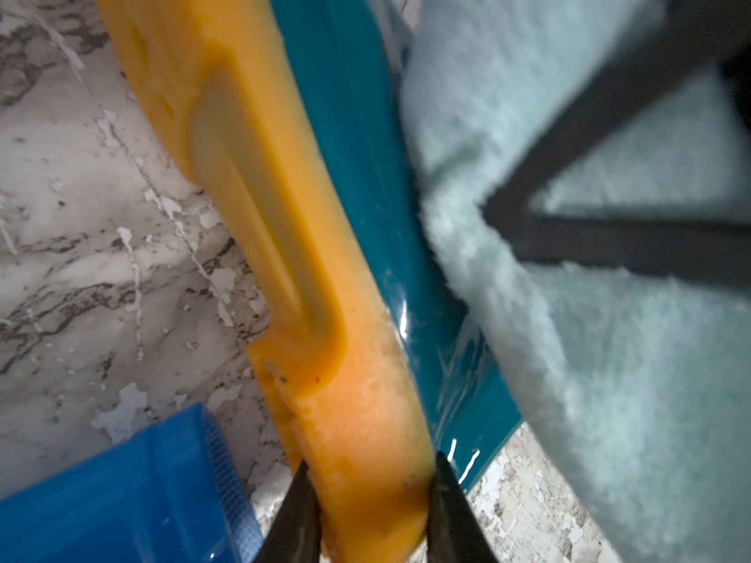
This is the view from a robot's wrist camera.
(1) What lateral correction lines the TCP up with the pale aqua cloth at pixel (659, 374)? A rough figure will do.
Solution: It comes to 5 centimetres to the right.
